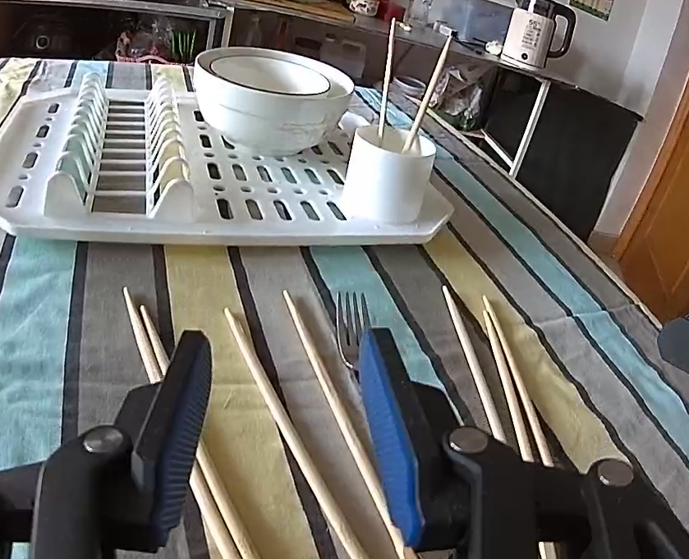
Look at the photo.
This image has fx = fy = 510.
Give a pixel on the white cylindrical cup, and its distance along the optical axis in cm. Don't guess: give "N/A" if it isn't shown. (389, 175), 38.0 cm
